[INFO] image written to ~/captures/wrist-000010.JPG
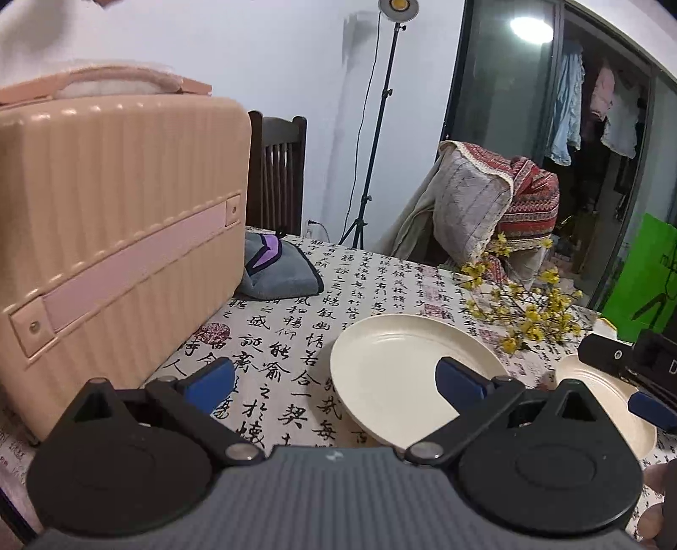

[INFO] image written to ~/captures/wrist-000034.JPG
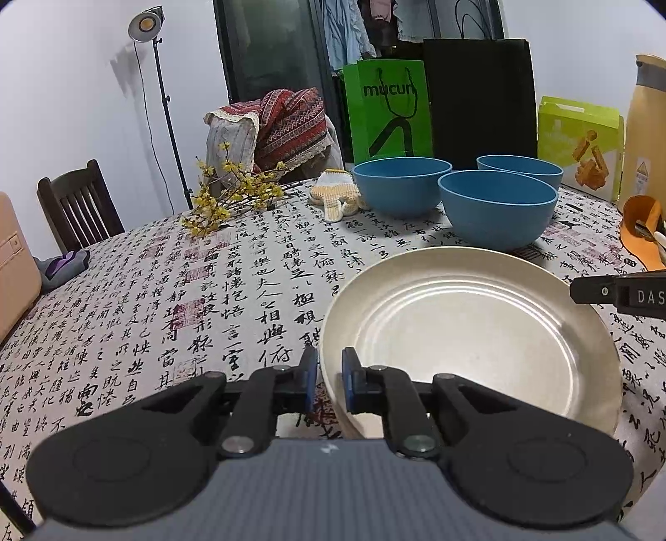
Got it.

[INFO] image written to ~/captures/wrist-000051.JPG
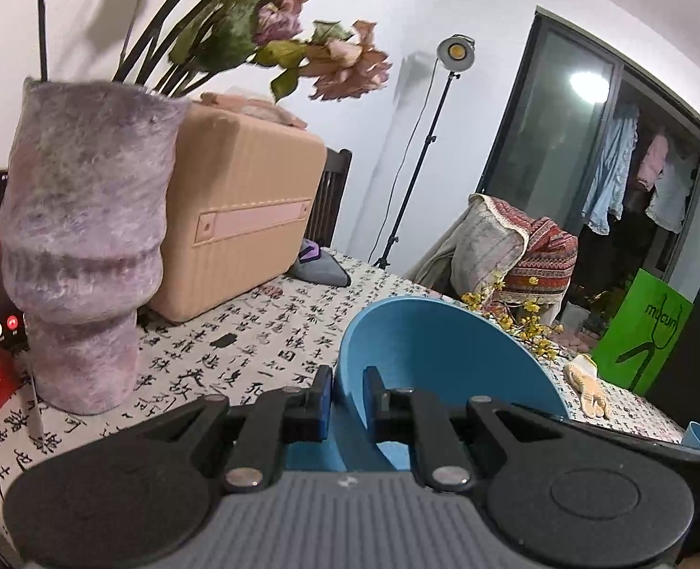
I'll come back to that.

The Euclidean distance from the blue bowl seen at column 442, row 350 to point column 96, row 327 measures 0.24 m.
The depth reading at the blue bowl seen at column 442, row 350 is 0.23 m.
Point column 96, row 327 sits 0.20 m from the camera.
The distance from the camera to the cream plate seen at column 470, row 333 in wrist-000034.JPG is 0.21 m.
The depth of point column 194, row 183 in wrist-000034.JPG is 1.69 m.
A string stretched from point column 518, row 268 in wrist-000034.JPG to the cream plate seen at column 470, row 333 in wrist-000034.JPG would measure 0.07 m.
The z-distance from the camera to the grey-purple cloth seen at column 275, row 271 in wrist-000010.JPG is 0.44 m.
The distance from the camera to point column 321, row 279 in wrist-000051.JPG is 0.63 m.
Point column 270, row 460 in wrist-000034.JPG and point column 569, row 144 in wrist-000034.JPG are 0.75 m apart.
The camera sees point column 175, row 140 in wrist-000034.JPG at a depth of 1.52 m.
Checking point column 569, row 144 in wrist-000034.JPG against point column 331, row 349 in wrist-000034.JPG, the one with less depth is point column 331, row 349 in wrist-000034.JPG.
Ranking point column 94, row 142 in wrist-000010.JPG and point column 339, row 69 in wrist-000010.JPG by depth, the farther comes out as point column 339, row 69 in wrist-000010.JPG.
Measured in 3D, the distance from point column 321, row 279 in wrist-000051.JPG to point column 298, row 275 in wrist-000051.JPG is 0.04 m.
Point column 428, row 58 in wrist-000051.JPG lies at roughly 1.67 m from the camera.
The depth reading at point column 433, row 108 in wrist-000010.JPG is 1.54 m.
